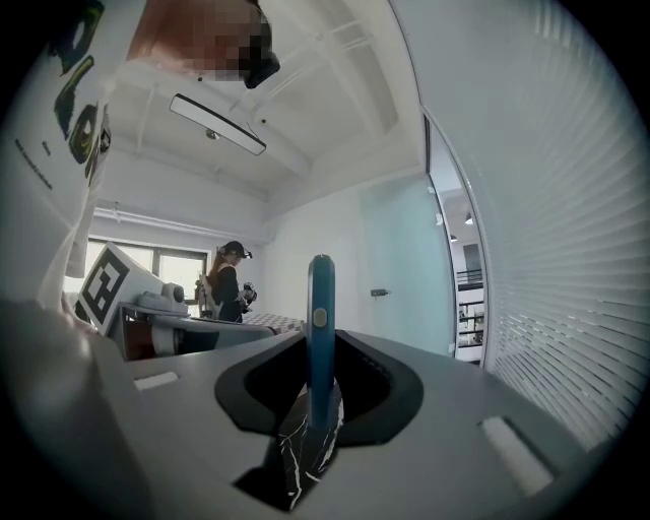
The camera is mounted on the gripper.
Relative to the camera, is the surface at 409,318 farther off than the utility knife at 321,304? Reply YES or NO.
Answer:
YES.
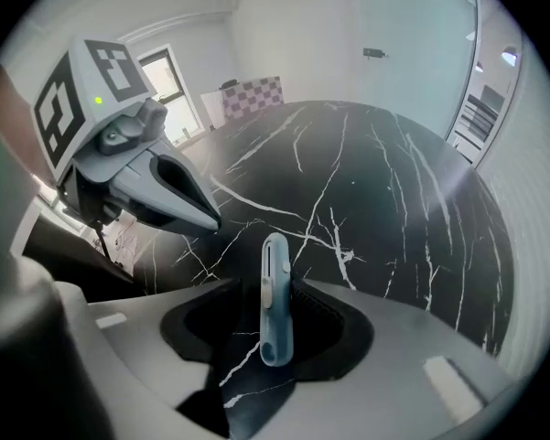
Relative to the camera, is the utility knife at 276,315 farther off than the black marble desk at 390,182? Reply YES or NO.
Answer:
NO.
